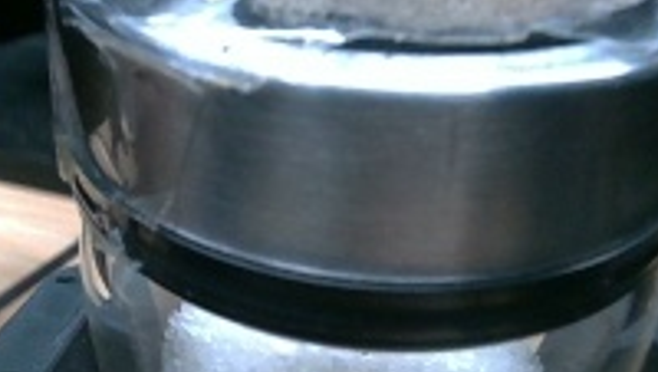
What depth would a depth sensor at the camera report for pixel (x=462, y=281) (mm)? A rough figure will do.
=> 55 mm
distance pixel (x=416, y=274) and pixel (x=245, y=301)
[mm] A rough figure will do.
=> 14 mm
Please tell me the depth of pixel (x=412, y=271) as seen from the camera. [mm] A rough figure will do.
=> 54 mm
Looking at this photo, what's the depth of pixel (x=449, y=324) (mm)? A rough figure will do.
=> 57 mm
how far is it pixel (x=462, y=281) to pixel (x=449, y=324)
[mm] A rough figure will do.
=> 4 mm
